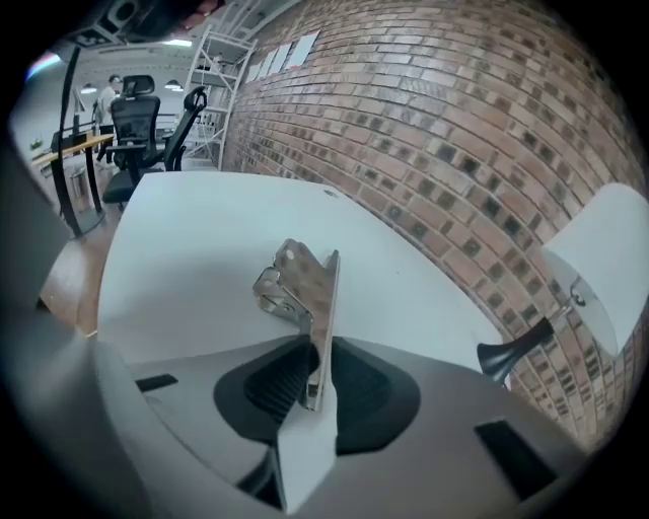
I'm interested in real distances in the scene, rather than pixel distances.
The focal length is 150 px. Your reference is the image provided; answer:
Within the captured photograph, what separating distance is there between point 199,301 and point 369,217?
0.45 m

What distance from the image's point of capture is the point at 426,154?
0.34m

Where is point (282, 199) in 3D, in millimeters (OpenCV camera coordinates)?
(-87, -125, 303)

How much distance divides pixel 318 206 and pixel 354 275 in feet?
0.69

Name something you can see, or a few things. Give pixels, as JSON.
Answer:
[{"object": "metal clip", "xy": [309, 289]}]

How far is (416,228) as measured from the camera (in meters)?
0.42

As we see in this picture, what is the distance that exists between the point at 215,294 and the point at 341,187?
569 mm

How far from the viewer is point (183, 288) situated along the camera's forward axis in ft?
0.34

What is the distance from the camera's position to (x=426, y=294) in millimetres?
245

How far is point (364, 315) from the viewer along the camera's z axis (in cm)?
16.1

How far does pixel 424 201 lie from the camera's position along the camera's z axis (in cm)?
38.3

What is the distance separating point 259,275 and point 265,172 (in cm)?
103.1

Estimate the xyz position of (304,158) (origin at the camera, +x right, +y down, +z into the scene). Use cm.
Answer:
(-9.2, -48.1, 65.7)

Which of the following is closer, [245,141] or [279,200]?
[279,200]

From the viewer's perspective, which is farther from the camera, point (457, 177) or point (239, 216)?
point (457, 177)

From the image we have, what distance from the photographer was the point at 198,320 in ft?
0.31

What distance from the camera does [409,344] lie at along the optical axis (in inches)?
5.90

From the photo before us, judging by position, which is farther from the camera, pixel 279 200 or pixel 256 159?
pixel 256 159
